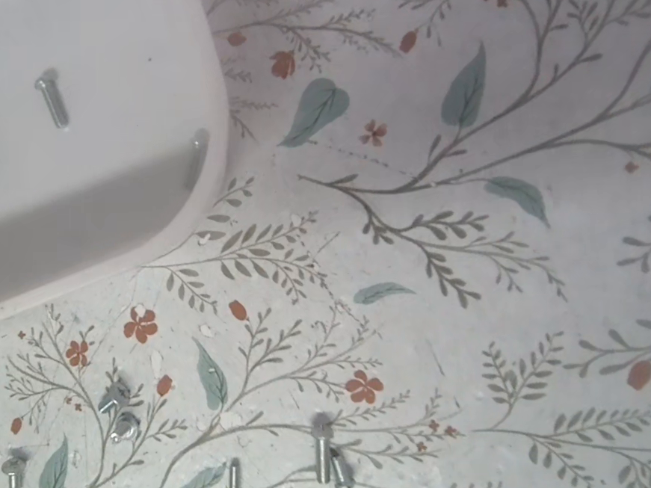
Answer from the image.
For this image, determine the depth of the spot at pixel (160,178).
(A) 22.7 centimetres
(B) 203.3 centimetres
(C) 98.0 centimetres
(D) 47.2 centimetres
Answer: (A) 22.7 centimetres
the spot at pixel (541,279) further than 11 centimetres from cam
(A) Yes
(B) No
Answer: (A) Yes
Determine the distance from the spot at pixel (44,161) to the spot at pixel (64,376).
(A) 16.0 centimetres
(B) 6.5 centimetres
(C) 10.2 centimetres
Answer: (C) 10.2 centimetres
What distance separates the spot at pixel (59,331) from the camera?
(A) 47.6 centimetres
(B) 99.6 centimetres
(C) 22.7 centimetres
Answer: (C) 22.7 centimetres
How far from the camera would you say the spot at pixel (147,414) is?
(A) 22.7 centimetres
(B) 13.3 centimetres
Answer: (A) 22.7 centimetres
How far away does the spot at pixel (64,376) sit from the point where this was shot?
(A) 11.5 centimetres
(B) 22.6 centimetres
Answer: (B) 22.6 centimetres
